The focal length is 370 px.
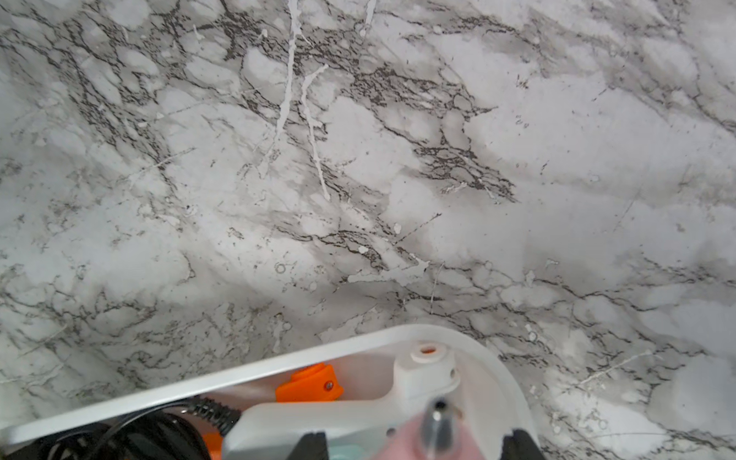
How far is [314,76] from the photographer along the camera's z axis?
234 millimetres

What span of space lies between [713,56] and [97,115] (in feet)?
1.29

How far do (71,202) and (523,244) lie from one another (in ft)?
0.84

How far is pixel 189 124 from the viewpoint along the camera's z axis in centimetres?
23.1

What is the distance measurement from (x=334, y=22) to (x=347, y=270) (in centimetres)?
14.4

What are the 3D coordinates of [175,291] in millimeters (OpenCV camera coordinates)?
(-103, 32, 216)

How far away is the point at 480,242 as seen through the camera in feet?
0.71

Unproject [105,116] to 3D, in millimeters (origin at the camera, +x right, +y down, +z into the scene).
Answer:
(-146, -59, 233)

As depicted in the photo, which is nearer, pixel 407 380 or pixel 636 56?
pixel 407 380

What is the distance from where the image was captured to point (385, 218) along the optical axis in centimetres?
22.0

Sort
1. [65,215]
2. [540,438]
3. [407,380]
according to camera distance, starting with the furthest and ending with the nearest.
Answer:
1. [65,215]
2. [540,438]
3. [407,380]

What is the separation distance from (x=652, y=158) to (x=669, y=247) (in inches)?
2.18

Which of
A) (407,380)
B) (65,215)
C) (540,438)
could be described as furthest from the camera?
(65,215)

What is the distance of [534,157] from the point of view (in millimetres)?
225

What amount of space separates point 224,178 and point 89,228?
0.07 meters

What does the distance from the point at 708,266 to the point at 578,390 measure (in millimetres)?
116

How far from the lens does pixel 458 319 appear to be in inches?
8.29

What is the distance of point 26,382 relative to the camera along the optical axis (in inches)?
8.30

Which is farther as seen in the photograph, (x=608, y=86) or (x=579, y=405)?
(x=608, y=86)

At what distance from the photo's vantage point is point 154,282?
0.713 feet

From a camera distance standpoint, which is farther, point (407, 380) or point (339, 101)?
point (339, 101)

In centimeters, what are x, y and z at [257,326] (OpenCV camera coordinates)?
(-6.0, 5.0, 21.3)

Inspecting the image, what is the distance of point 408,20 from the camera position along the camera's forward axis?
239mm
